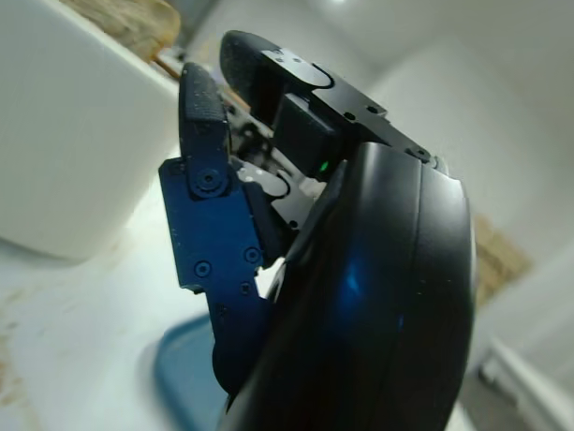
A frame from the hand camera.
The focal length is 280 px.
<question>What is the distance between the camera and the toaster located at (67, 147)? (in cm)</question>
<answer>16.5 centimetres.</answer>
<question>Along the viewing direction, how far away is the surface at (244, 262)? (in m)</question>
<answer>0.074 metres.</answer>
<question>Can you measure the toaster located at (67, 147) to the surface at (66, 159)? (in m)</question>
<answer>0.008 metres.</answer>
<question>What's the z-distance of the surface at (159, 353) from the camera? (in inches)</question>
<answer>8.1 inches.</answer>
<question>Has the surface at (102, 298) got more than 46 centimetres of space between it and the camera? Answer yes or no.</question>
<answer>No.</answer>
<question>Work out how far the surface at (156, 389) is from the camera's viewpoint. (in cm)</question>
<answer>18.4 centimetres.</answer>
